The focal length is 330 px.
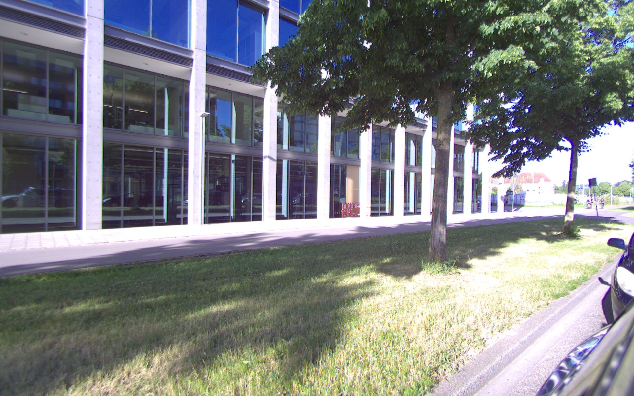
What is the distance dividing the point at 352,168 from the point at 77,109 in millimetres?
15826

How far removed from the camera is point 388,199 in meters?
29.0

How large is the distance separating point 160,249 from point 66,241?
3.18 meters

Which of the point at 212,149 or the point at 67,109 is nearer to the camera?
the point at 67,109

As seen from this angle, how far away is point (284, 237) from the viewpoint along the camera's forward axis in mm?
10898

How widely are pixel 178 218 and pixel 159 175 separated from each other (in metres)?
3.07

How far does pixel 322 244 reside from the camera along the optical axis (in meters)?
9.91

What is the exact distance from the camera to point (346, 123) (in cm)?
810

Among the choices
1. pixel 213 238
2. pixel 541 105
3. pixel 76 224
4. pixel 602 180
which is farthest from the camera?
pixel 602 180

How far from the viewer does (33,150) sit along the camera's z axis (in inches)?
475

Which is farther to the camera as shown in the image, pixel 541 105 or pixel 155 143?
pixel 155 143

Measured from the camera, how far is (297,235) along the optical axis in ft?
37.9

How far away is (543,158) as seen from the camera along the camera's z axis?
15.4 meters

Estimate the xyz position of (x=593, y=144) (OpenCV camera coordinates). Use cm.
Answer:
(1105, -189, 1291)

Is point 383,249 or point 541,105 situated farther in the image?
point 541,105

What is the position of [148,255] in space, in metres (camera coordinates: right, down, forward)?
(-3.85, 1.38, 7.70)

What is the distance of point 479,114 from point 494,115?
1.82 ft

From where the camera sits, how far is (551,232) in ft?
46.9

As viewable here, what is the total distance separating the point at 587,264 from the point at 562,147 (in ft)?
36.5

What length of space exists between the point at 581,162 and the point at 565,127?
2.07 metres

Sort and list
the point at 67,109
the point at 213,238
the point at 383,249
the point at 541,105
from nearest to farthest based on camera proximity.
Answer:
the point at 383,249 < the point at 213,238 < the point at 541,105 < the point at 67,109

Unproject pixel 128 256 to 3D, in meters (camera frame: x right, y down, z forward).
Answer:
(-4.20, 1.37, 7.46)

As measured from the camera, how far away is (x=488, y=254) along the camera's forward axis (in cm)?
808
